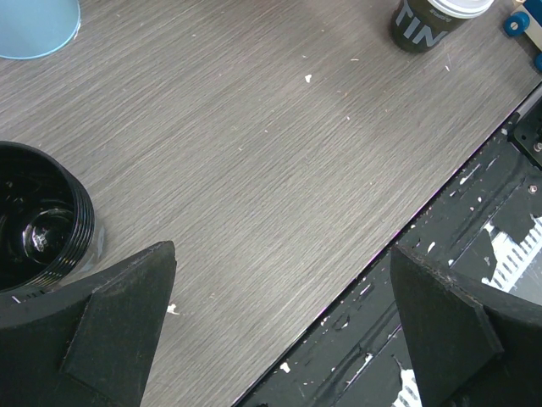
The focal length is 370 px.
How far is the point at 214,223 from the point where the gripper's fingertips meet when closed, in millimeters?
212

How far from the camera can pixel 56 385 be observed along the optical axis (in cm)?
7.5

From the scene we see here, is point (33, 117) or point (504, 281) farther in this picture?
point (504, 281)

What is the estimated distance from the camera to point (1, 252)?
0.871 feet

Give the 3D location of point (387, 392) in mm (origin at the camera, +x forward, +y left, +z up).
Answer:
(340, -111, -180)

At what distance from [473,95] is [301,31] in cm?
22.7

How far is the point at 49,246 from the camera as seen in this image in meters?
0.295

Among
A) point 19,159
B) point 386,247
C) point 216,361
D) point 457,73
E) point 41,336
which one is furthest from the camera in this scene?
point 457,73

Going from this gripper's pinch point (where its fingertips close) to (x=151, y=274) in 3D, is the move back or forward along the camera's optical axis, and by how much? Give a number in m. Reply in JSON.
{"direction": "back", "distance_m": 0.025}

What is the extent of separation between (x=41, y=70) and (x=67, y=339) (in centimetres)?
36.6

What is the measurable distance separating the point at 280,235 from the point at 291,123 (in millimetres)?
121

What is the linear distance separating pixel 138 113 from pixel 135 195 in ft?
0.273

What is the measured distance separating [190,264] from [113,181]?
0.348 ft

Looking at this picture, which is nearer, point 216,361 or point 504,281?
point 216,361

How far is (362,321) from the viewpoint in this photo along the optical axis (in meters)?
0.354

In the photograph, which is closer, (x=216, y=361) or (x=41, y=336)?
(x=41, y=336)

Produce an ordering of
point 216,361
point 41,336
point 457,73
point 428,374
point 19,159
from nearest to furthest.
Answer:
point 41,336
point 428,374
point 19,159
point 216,361
point 457,73

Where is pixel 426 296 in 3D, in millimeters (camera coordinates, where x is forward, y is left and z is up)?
(108, -47, -28)

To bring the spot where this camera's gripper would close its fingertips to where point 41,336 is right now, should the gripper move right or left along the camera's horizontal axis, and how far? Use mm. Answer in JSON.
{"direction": "left", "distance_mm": 48}

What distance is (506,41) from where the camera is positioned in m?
0.474

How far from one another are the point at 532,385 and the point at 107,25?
17.32 inches

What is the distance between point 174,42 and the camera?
389mm

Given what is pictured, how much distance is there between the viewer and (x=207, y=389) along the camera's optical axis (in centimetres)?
31.9

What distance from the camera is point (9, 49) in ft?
1.131

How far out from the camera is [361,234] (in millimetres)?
376

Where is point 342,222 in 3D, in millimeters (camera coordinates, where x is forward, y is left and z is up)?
(376, -74, -20)

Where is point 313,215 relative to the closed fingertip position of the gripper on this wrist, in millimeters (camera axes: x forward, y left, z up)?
(223, -39, 6)
